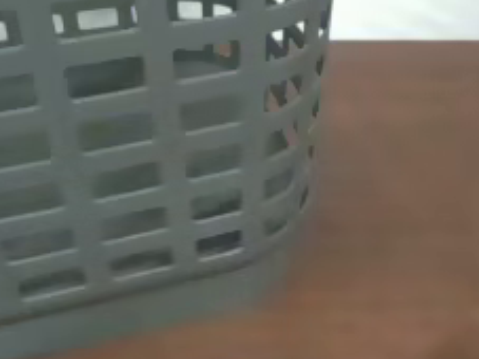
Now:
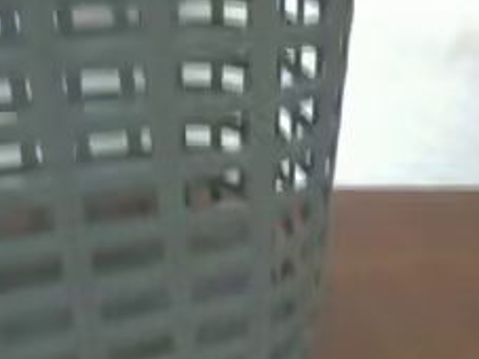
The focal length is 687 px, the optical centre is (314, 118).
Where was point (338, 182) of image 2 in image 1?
[339, 33]
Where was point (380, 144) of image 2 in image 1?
out of view
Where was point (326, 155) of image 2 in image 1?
out of view
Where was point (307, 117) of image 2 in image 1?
out of view
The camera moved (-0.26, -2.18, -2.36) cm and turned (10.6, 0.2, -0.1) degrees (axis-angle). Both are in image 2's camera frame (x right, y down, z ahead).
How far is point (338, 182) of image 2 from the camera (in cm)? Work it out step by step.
Match in image 1: (339, 33)
Lens distortion: small
Corrected for the turn = (339, 33) rotated by (-10.6, -0.2, 0.1) degrees = (336, 161)
Shift in y = 161 − 182 = -21 px
Pixels from centre = 161 − 118 = 43 px
Depth = (focal length × move down − pixels from centre × move ahead) / shift = (687 × (-2.18) − 43 × (-2.36)) / (-21) = (-1497.66 − (-101.48)) / (-21) = -1396.18 / (-21) = 66.5 cm
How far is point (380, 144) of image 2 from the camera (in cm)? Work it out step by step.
Match in image 1: out of view, so can't triangulate
Depth ≈ 63.9 cm
